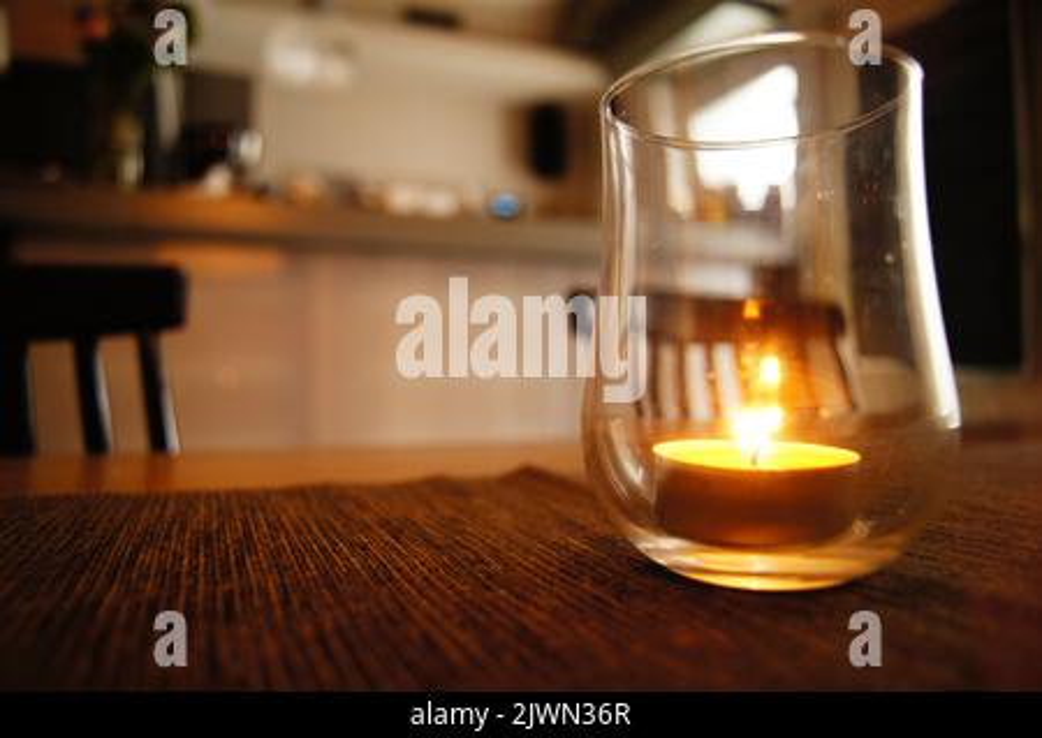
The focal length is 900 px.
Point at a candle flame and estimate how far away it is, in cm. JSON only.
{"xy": [760, 412], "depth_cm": 17.5}
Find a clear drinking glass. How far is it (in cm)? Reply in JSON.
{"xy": [769, 313], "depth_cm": 18.1}
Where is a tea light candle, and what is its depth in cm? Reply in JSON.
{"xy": [753, 482], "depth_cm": 15.3}
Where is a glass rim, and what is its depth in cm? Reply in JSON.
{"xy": [739, 52], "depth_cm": 18.0}
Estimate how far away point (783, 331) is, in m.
0.178
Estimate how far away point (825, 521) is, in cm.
15.4
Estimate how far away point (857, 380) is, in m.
0.179
